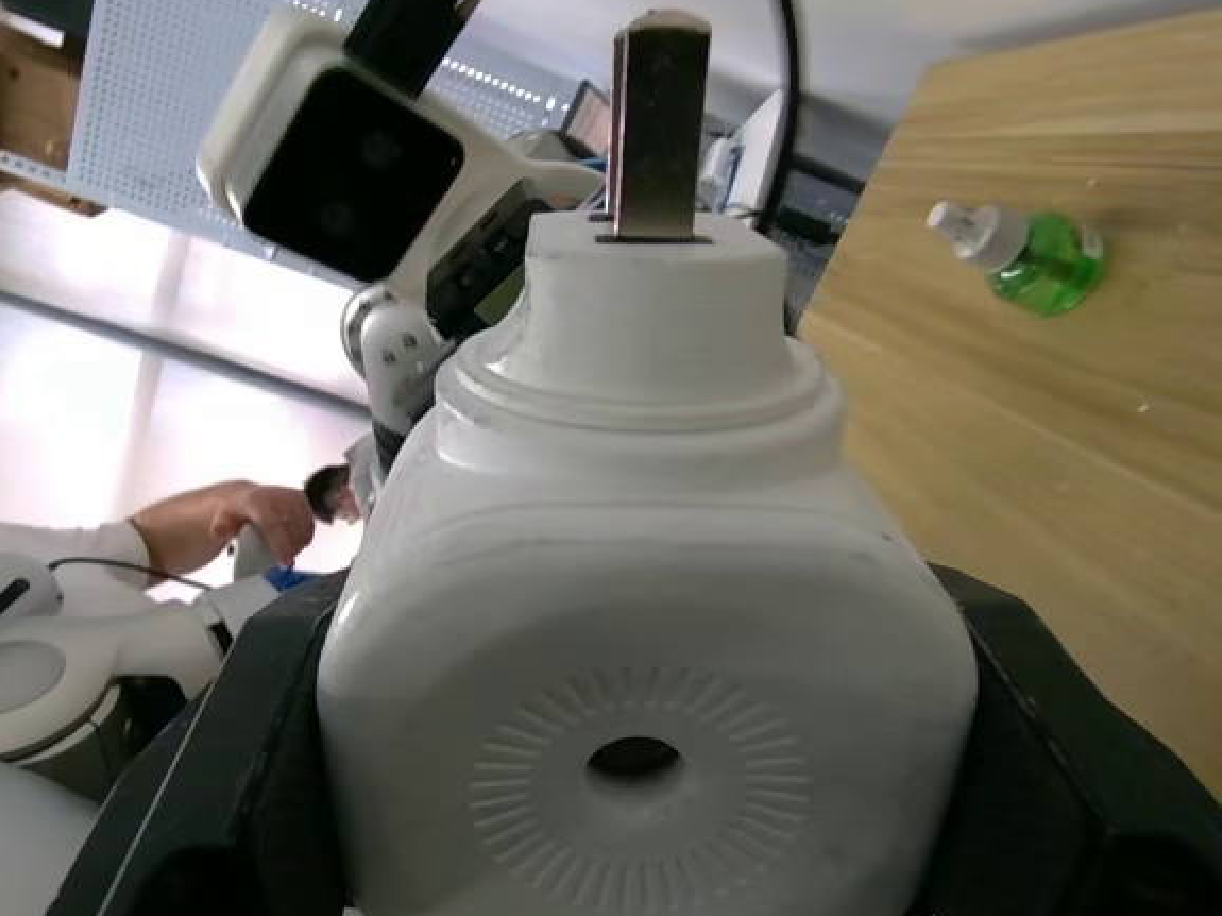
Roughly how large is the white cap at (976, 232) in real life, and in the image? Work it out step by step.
Physical size: about 4.5 cm
Edge pixels: (929, 217), (1021, 248)
Size in pixels = sqrt((1021 - 929)^2 + (248 - 217)^2) = 97 px
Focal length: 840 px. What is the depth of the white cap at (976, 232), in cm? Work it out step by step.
Distance from the camera = focal length * physical size / size in pixels = 840 * 4.5 / 97 = 39.0 cm
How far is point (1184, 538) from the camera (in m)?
0.329
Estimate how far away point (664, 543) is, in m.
0.061
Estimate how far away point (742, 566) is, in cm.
6.2
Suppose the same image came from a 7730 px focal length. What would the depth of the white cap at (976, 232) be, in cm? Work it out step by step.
Distance from the camera = focal length * physical size / size in pixels = 7730 * 4.5 / 97 = 358.6 cm
